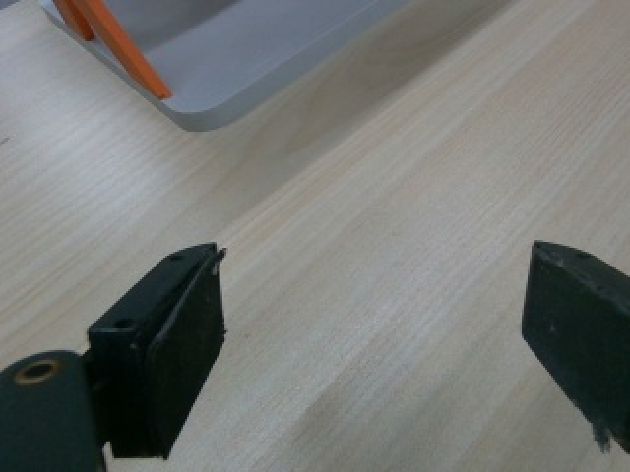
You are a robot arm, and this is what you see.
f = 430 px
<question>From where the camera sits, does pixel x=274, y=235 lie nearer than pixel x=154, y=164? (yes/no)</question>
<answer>Yes.</answer>
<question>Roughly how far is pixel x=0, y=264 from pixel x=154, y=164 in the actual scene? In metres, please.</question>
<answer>0.08 meters.</answer>
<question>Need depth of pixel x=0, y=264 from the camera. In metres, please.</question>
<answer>0.20 meters.</answer>
